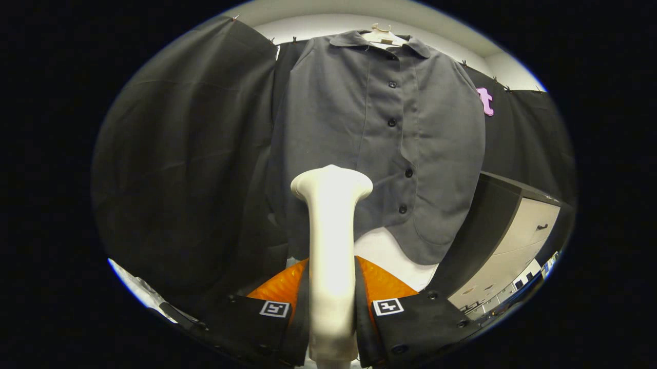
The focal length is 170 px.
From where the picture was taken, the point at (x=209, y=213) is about 649mm away.
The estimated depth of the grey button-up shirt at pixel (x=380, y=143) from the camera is 293mm.
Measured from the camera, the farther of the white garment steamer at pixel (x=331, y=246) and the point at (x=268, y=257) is the point at (x=268, y=257).
